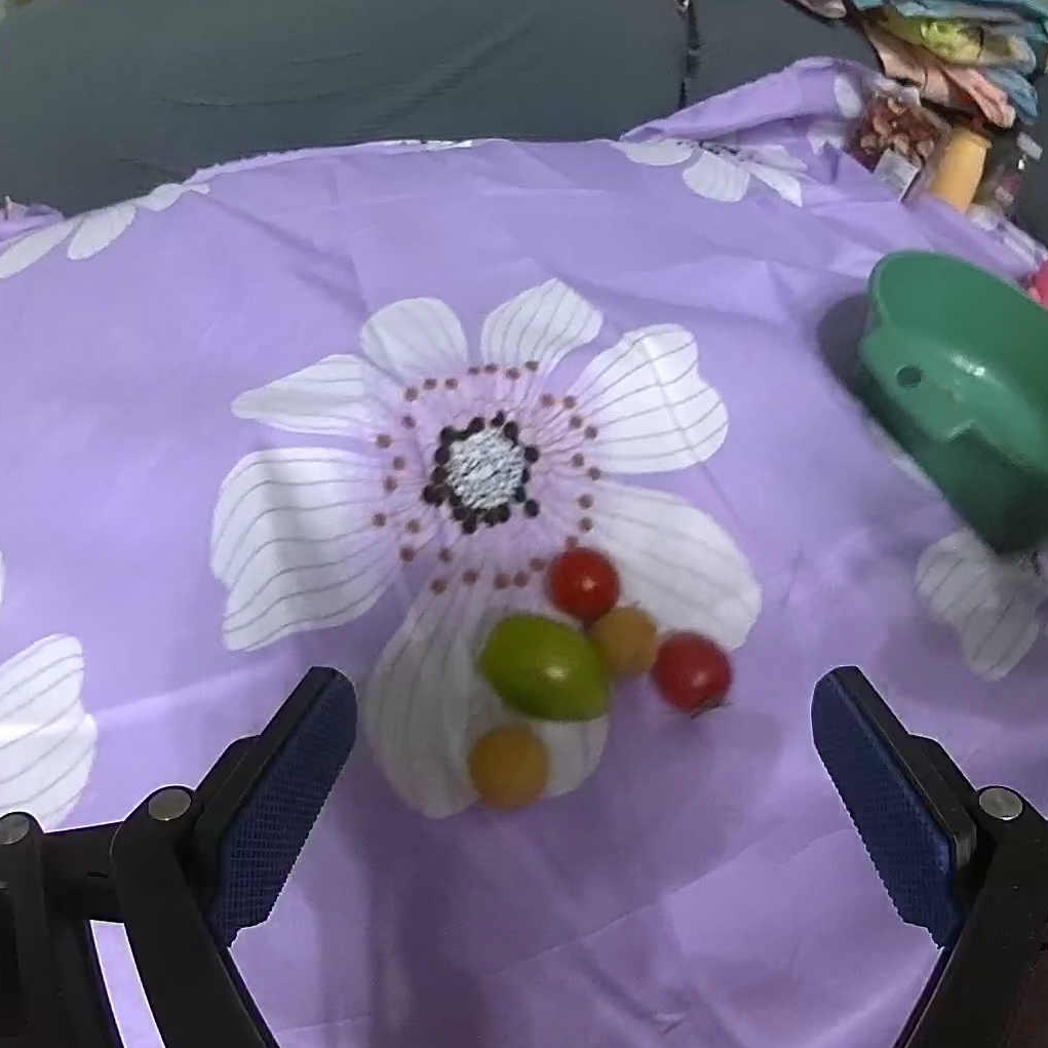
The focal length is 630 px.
Question: narrower than 2 centimetres, the green fruit? Write 1 for yes and 0 for no.
Answer: 0

Question: which one closer to camera, the green fruit or the grey sofa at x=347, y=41?
Answer: The green fruit, it seems.

Question: I'd like the distance from the camera to the bowl.
Answer: 37.0 centimetres.

Question: I'd like the distance from the camera to the purple flowered cloth.
Answer: The purple flowered cloth sits about 31.3 centimetres away.

